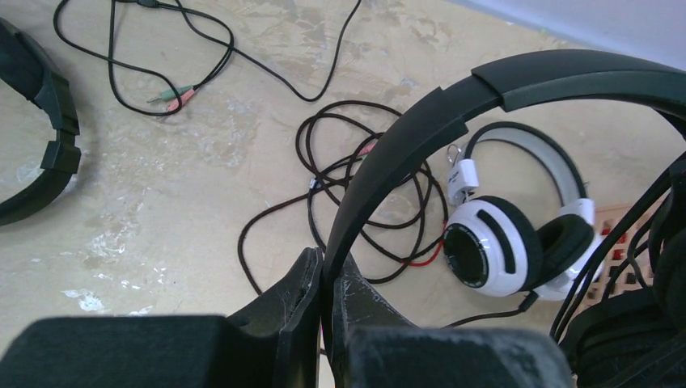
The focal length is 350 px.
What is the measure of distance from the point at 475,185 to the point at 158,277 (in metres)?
0.322

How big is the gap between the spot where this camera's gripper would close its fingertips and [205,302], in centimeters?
23.3

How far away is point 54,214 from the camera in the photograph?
315 millimetres

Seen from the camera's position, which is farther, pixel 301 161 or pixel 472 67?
pixel 472 67

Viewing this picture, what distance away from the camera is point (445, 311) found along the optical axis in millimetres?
380

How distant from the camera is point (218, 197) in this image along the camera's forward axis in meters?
0.351

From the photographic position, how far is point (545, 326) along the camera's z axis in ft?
1.325

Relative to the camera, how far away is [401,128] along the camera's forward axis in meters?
0.091

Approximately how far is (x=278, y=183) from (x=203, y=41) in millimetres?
180

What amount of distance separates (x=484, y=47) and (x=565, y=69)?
0.451m

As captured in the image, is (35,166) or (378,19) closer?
(35,166)

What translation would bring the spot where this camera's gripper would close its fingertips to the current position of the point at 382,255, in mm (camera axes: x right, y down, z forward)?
(45, 38, 228)

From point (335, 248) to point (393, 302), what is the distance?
0.956ft

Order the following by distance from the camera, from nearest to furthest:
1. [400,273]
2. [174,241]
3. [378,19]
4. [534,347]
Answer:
1. [534,347]
2. [174,241]
3. [400,273]
4. [378,19]

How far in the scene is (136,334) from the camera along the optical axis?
0.106 ft

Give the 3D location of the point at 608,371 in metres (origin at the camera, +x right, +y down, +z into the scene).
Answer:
(0.108, 0.072, 0.143)

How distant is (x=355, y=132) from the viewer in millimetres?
399

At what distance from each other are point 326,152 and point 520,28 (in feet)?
1.141

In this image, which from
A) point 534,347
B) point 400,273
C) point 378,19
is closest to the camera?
point 534,347

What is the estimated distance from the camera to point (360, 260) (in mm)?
370

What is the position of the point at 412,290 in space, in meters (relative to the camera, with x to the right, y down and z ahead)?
(0.069, 0.101, 0.376)

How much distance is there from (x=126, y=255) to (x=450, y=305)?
333 mm

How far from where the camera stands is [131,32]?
36.5 cm

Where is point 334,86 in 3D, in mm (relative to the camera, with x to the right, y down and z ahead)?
(-16, -129, 406)

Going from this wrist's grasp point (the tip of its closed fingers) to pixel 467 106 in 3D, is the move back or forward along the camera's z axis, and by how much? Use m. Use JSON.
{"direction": "back", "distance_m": 0.069}

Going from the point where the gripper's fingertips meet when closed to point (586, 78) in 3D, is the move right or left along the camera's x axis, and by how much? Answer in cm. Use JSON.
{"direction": "right", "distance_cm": 6.1}

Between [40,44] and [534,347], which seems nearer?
[534,347]
